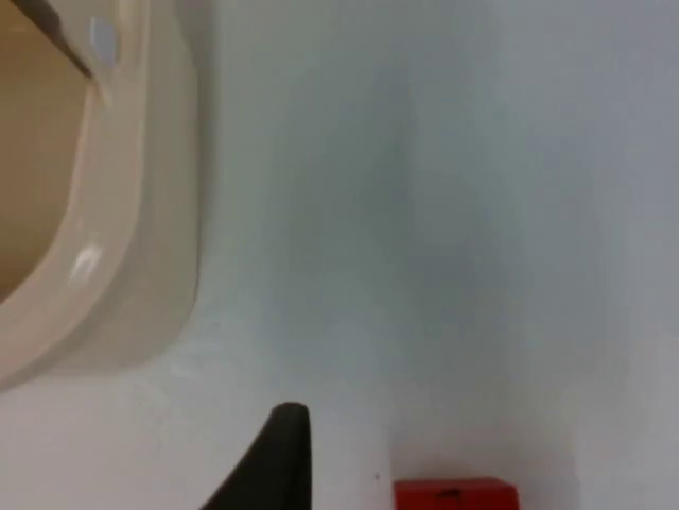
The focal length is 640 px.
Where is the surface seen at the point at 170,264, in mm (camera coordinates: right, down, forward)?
(-74, -4, 286)

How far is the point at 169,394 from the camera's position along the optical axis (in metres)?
0.332

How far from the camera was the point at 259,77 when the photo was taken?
385 mm

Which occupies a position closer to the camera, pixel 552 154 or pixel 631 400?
pixel 631 400

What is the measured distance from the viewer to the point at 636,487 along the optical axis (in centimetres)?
30.3

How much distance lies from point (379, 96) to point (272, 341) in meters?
0.155

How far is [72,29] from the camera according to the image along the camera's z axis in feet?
0.691

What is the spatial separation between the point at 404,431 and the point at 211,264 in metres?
0.135

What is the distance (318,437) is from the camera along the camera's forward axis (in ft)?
1.053

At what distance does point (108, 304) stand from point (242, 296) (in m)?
0.125

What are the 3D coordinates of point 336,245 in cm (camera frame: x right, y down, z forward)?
(-0.1, -1.5, 34.9)

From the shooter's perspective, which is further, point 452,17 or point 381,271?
point 452,17

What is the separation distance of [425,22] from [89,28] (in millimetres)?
227

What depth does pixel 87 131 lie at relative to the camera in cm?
22.5

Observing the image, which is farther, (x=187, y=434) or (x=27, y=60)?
(x=27, y=60)

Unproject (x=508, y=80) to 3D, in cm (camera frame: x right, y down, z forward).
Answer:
(9.7, -11.1, 37.2)

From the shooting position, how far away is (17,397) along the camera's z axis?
13.31 inches

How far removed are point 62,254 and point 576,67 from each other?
11.72 inches

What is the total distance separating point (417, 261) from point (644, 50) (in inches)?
7.16

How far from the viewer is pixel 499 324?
33.0 centimetres

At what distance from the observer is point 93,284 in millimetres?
211
